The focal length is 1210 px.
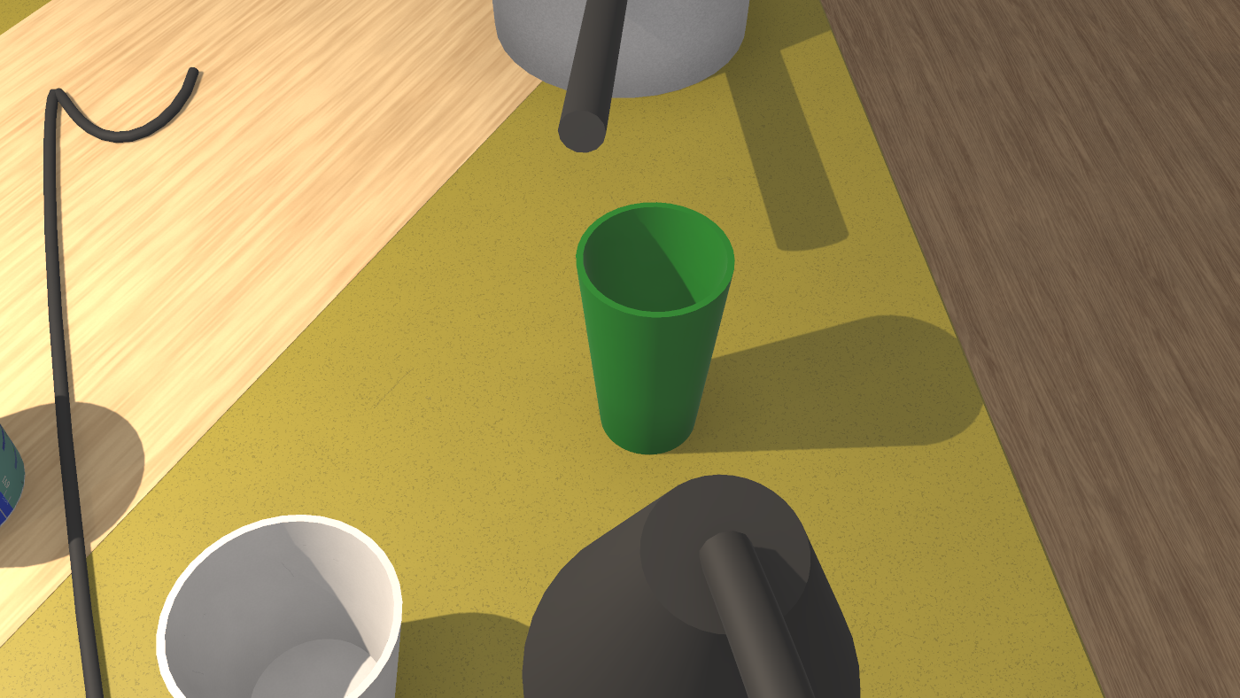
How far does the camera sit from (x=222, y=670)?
0.473m

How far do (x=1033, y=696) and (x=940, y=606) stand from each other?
5.2cm

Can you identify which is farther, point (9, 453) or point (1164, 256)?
point (1164, 256)

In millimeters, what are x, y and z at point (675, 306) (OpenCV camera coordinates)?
(26, -20, 563)

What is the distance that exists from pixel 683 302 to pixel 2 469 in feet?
1.025

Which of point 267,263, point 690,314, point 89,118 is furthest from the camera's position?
point 89,118

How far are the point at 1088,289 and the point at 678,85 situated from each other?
1.354 metres

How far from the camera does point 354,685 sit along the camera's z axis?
49.7 cm

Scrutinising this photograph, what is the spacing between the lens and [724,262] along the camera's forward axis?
512 millimetres

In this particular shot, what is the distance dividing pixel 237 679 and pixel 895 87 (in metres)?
1.953

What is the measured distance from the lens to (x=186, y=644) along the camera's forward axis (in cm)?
44.7

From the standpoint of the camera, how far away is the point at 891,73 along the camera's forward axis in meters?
2.242

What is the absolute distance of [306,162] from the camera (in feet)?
2.310

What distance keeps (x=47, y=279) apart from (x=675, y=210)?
345mm

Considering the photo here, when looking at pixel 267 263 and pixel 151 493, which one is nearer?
pixel 151 493

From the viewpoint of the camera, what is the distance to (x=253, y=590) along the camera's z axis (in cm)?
47.7

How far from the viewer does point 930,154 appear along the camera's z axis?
2.101 metres

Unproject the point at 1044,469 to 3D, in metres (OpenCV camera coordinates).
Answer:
(0.592, 0.167, 1.687)

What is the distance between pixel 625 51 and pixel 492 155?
0.100 metres

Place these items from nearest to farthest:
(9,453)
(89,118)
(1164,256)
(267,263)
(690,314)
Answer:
(690,314) < (9,453) < (267,263) < (89,118) < (1164,256)

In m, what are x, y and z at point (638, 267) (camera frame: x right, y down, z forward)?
(0.008, -0.037, 0.548)

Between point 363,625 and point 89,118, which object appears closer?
point 363,625

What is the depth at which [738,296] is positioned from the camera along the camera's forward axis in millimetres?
641
